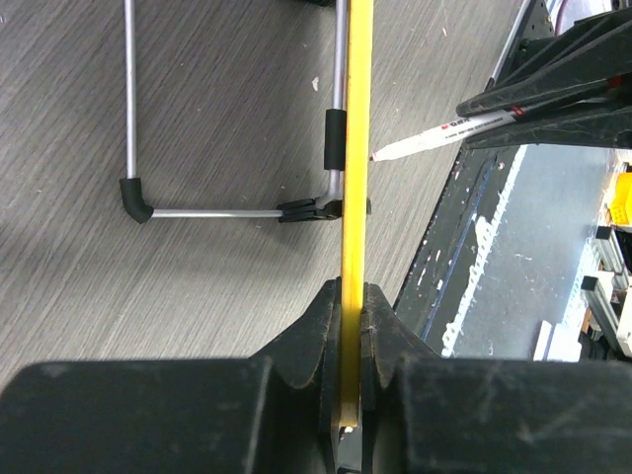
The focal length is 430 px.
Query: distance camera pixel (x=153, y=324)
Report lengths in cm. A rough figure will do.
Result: 27 cm
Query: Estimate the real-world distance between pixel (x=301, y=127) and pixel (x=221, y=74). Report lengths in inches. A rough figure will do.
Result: 3 in
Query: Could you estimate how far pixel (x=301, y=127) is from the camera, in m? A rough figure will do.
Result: 0.32 m
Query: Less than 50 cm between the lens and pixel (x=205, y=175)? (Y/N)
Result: Y
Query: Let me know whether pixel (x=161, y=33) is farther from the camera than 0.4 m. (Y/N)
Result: N
